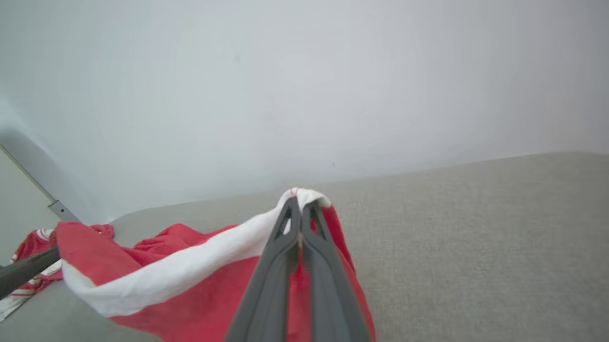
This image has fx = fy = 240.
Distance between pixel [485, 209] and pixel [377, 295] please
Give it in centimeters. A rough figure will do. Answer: roughly 16 centimeters
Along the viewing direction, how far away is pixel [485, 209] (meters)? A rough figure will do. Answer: roughly 0.26 meters
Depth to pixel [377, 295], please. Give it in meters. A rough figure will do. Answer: roughly 0.21 meters
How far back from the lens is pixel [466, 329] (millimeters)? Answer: roughly 172 millimeters
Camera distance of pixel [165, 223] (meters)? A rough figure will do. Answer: roughly 0.46 meters
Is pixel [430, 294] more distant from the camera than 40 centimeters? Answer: no
